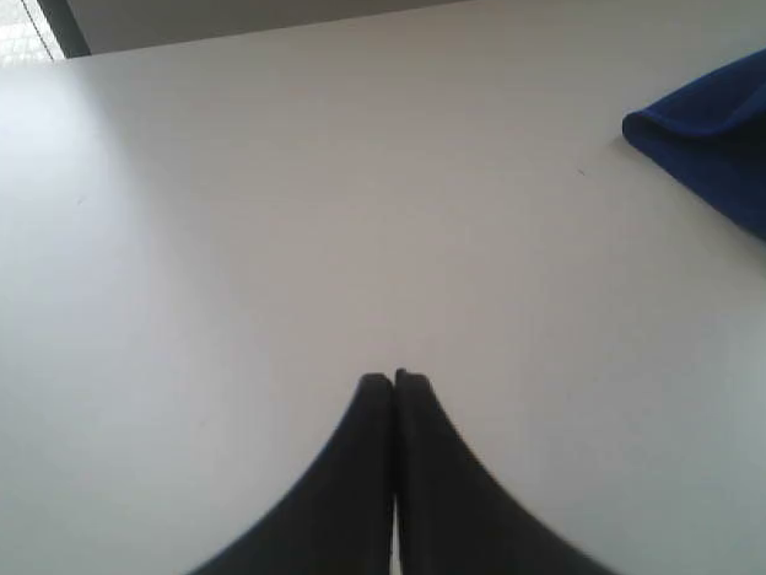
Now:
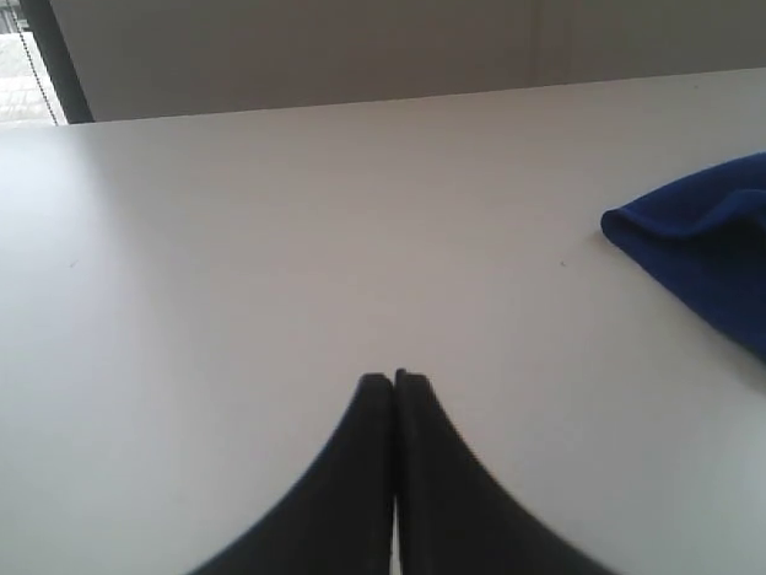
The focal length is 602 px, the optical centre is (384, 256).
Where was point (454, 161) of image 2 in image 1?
[466, 73]
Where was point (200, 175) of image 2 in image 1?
[203, 103]
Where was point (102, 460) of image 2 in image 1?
[124, 389]
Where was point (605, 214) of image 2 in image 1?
[627, 117]
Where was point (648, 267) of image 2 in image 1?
[673, 170]
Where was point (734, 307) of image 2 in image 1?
[765, 206]
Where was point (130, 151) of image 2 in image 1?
[130, 84]
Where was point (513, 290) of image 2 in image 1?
[530, 203]
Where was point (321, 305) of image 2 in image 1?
[332, 229]
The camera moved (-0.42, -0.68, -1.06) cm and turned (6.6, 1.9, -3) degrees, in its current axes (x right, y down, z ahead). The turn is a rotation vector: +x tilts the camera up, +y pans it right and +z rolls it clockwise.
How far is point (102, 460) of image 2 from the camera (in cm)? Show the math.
In image 1: (124, 389)
Lens distortion: small
With the camera's turn undone = (124, 389) rotated by (-6.6, -1.9, 3) degrees = (82, 451)
Parallax in x = 82 - 102 = -20 px
Pixels from centre = 82 - 384 = -302 px
Depth = (focal length * move right - pixels from centre * move ahead) / parallax = (602 * (-0.42) - (-302) * (-1.06)) / (-20) = (-252.84 - 320.12) / (-20) = -572.96 / (-20) = 28.6 cm
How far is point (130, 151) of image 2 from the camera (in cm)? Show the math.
In image 1: (130, 84)
Lens distortion: small
With the camera's turn undone = (130, 84) rotated by (-6.6, -1.9, 3) degrees = (121, 142)
Parallax in x = 121 - 130 = -9 px, too small to triangulate
Estimated depth: about 62.2 cm
